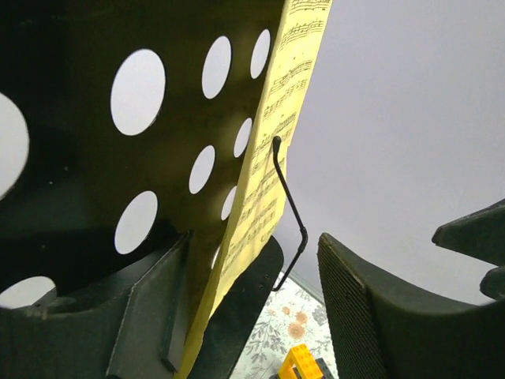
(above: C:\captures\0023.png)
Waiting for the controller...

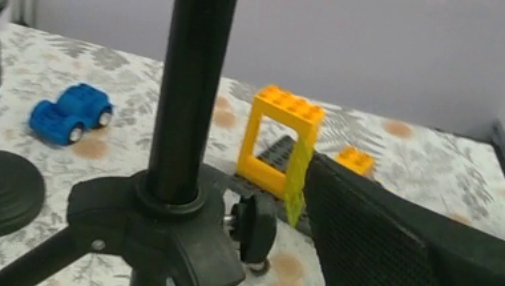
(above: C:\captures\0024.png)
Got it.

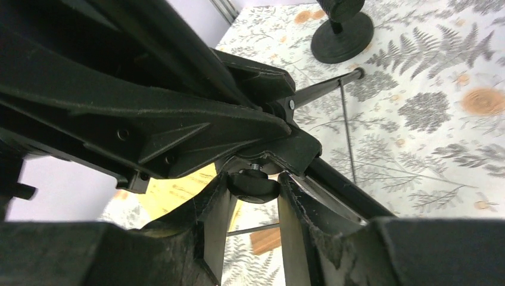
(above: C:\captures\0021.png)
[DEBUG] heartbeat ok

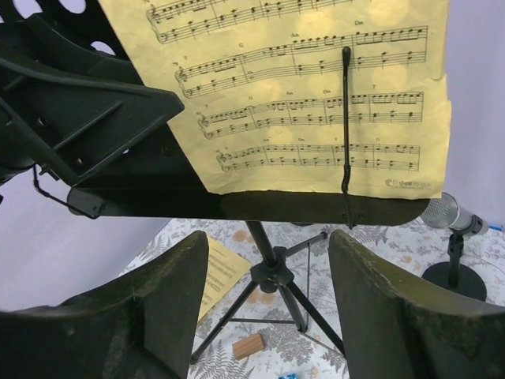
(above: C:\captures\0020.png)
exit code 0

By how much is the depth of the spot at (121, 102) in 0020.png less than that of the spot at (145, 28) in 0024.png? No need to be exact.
66 centimeters
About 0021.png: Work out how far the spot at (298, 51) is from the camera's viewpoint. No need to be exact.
52 centimeters
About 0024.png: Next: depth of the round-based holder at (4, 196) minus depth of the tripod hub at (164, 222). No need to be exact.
30 centimeters
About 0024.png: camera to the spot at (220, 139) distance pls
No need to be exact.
69 centimeters
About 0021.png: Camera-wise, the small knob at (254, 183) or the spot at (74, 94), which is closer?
The spot at (74, 94)
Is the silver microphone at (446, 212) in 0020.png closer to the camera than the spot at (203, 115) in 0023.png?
No
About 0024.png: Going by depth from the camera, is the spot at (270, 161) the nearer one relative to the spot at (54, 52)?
Yes
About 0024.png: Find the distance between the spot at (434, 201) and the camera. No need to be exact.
69 centimeters
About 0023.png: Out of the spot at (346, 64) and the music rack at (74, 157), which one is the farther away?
The spot at (346, 64)
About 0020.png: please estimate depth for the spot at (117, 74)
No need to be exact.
25 centimeters
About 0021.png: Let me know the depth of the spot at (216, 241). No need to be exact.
11 centimeters
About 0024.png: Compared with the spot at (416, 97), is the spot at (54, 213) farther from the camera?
No
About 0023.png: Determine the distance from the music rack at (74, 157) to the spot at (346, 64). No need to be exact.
70 centimeters
